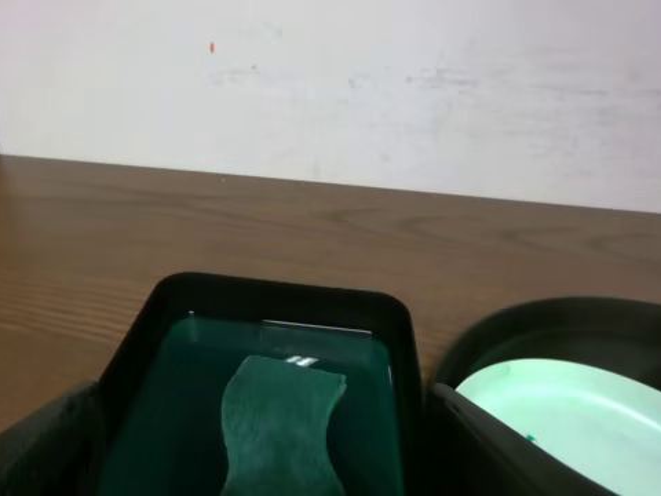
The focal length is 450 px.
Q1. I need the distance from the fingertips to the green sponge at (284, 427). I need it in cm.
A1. The fingertips are 16.5 centimeters from the green sponge at (284, 427).

